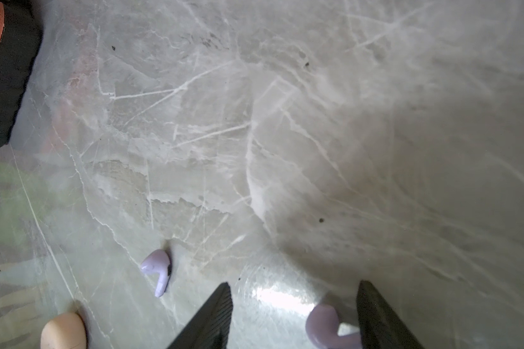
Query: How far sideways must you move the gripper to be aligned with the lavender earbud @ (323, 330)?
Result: right 0.015 meters
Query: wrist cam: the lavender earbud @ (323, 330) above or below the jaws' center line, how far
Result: down 0.015 meters
